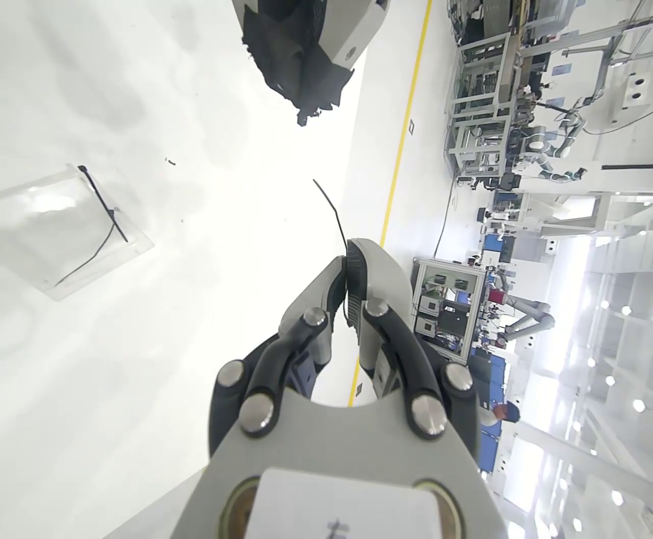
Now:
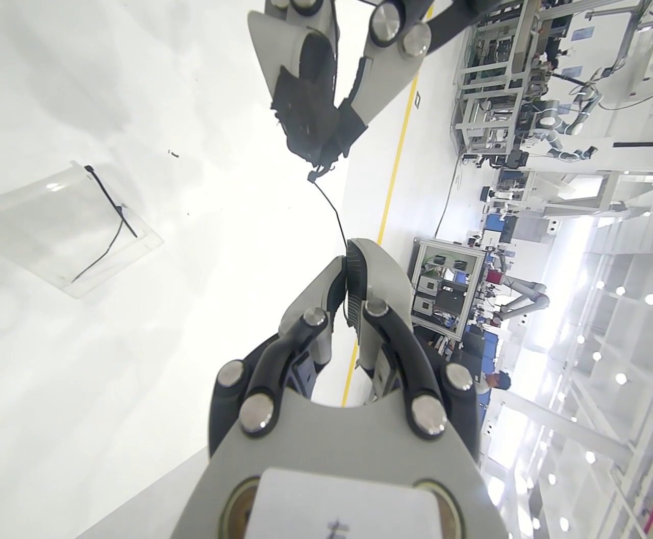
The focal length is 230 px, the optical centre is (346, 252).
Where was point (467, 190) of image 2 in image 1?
[463, 211]
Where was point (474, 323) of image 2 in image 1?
[479, 345]
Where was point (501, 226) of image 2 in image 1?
[499, 246]
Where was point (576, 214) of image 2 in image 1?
[573, 233]
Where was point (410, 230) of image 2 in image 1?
[409, 250]
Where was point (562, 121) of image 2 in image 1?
[550, 145]
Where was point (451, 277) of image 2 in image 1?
[452, 297]
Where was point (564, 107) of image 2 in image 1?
[551, 133]
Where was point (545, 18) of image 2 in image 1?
[525, 55]
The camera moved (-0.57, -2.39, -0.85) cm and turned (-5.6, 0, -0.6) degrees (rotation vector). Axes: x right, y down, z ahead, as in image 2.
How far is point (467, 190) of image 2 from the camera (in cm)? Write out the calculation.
Same point in image 1: (463, 211)
Lens distortion: small
Without the rotation = (463, 211) rotated by (5.6, 0, 0.6) degrees = (466, 189)
Shift in x = 466 - 467 = -1 px, too small to triangulate
Depth by eye ~ 477.8 cm
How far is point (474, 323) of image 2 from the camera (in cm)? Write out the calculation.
Same point in image 1: (479, 345)
Lens distortion: small
Without the rotation = (479, 345) rotated by (5.6, 0, 0.6) degrees = (474, 321)
Shift in y = 321 - 323 = -2 px, too small to triangulate
Depth by eye ~ 323.8 cm
